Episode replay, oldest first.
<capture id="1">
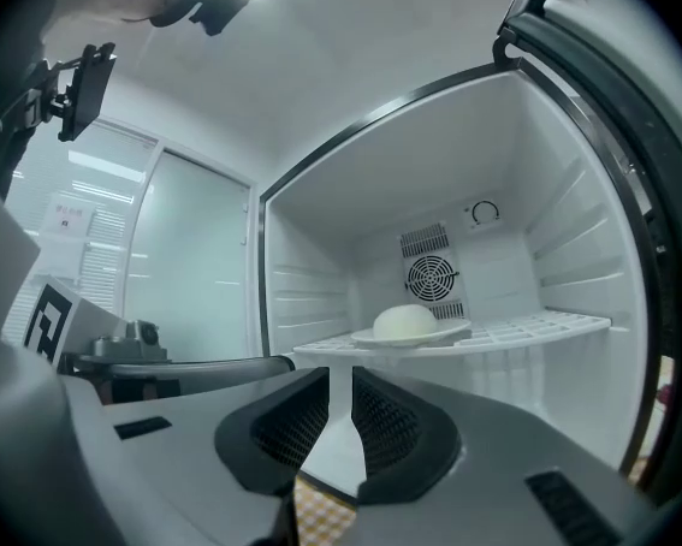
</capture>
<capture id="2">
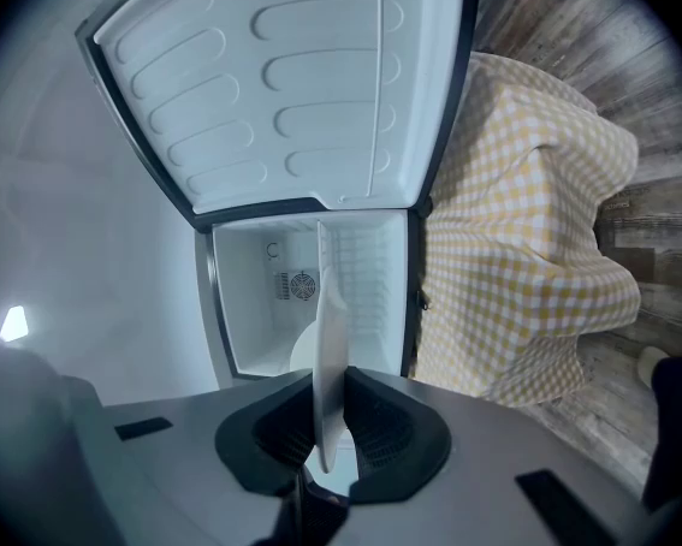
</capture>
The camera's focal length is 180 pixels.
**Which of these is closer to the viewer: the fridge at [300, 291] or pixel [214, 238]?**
pixel [214, 238]

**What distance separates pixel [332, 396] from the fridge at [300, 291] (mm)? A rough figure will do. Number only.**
498

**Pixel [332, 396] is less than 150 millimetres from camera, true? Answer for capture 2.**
yes

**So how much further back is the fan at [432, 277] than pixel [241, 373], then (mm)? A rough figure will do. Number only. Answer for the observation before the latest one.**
219

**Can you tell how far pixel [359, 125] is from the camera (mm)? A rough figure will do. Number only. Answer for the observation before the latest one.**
179

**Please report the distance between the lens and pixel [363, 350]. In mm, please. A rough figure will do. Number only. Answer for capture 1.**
190

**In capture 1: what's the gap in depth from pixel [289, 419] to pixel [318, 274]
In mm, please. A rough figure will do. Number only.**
263

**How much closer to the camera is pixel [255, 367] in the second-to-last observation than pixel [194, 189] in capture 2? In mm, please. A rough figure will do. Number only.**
154

